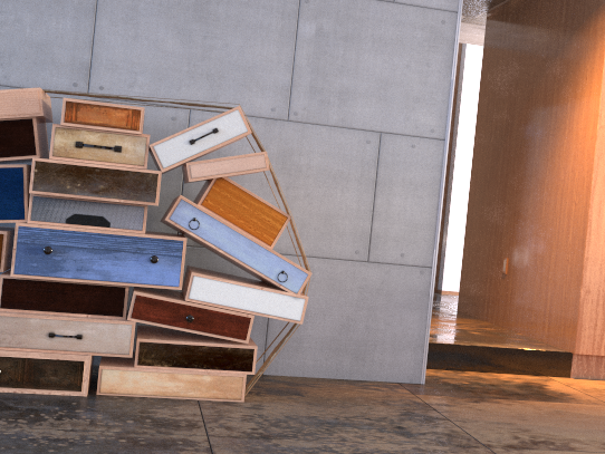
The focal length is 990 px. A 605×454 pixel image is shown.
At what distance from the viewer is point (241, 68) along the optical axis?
202 inches

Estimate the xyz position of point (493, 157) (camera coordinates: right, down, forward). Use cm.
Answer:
(152, -55, 777)

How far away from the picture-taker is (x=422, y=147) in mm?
5296

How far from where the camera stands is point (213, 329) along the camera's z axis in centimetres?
440

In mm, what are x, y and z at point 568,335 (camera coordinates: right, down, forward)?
(1673, 682, 6093)

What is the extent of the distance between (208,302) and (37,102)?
1116 millimetres

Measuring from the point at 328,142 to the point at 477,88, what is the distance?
544cm

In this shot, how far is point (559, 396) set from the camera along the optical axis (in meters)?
5.30

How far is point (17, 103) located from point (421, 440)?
219 cm

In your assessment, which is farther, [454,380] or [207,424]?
[454,380]

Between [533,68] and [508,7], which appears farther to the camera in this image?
[508,7]

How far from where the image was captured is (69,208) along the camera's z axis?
4345 millimetres

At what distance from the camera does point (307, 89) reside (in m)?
5.19

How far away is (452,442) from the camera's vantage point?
3.93 meters

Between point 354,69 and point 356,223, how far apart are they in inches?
32.1

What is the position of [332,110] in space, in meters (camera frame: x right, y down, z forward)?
(0.16, -0.61, 5.22)

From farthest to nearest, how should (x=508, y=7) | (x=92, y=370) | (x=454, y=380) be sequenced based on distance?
(x=508, y=7)
(x=454, y=380)
(x=92, y=370)

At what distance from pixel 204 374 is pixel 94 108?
1.23 meters

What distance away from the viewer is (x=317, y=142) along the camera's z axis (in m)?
5.21

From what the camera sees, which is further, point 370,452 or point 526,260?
point 526,260

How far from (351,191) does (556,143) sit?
2.01m

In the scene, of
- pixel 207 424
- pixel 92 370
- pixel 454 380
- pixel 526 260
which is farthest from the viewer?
pixel 526 260

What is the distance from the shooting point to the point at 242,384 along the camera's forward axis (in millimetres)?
4411
